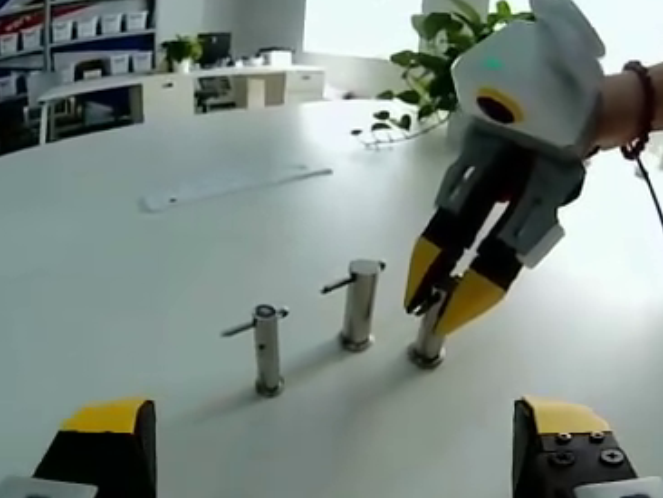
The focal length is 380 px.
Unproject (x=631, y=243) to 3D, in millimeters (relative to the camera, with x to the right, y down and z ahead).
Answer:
(454, -4, 452)

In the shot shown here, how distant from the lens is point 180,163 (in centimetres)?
61.1

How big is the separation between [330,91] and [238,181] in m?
3.75

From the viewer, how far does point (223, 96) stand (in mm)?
4046

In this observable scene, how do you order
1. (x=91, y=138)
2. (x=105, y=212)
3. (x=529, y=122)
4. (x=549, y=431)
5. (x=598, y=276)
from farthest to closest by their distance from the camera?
1. (x=91, y=138)
2. (x=105, y=212)
3. (x=598, y=276)
4. (x=529, y=122)
5. (x=549, y=431)

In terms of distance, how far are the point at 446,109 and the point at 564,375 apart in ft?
2.10

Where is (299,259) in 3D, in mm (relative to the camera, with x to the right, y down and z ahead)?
(-30, 10, 367)

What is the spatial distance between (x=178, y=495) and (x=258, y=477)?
4.4cm

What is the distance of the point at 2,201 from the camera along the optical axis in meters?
0.45

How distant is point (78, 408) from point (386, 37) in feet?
12.04

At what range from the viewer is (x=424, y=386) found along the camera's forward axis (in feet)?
0.78

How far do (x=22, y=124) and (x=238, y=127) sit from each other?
3.80 meters

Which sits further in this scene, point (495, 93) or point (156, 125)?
point (156, 125)

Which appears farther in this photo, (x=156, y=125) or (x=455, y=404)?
(x=156, y=125)

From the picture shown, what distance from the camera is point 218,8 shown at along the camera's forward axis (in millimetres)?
4604

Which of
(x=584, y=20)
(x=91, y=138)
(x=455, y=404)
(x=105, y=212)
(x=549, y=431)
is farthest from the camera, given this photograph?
(x=91, y=138)

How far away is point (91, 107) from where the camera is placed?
3792 mm

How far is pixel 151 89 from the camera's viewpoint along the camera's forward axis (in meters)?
2.41

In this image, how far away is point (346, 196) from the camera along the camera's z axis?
515 millimetres

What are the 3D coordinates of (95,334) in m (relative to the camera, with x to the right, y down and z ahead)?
(-0.182, 0.067, 0.251)

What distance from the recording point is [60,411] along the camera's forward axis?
18.5cm

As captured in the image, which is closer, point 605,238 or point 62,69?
point 605,238

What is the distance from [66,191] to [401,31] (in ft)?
10.76
